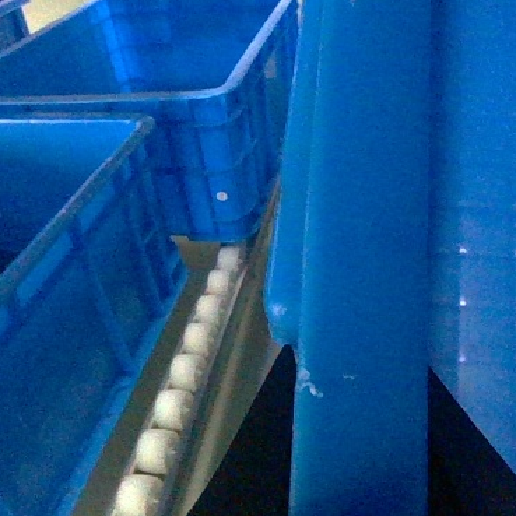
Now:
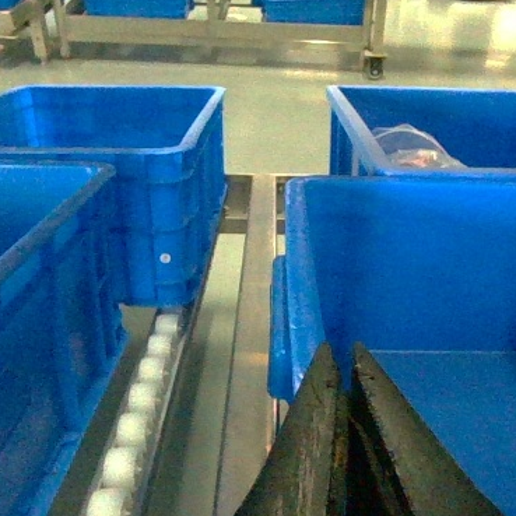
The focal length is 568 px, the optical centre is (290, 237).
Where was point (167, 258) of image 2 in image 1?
[223, 195]
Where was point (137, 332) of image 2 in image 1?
[198, 267]
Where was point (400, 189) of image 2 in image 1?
hidden
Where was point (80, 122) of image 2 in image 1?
[157, 30]
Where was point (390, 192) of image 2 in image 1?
hidden
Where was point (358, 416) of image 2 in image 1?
on the gripper
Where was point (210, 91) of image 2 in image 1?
out of view
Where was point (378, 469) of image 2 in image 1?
on the gripper
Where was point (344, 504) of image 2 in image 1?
on the gripper
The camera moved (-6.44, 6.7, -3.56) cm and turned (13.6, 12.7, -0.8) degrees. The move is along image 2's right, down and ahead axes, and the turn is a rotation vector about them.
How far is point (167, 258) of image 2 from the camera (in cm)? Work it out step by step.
Match in image 1: (223, 195)
Lens distortion: small
Corrected for the turn = (223, 195) rotated by (-13.6, -12.7, 0.8) degrees = (87, 331)
Parallax in x = 87 - 167 = -80 px
Pixels from centre = 87 - 290 = -203 px
Depth = (focal length * move right - pixels from centre * move ahead) / parallax = (568 * (-6.44) - (-203) * (-3.56)) / (-80) = (-3657.92 - 722.68) / (-80) = -4380.6 / (-80) = 54.8 cm
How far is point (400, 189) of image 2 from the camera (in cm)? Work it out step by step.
Match in image 1: hidden, so can't triangulate
Depth by eye ≈ 45.3 cm
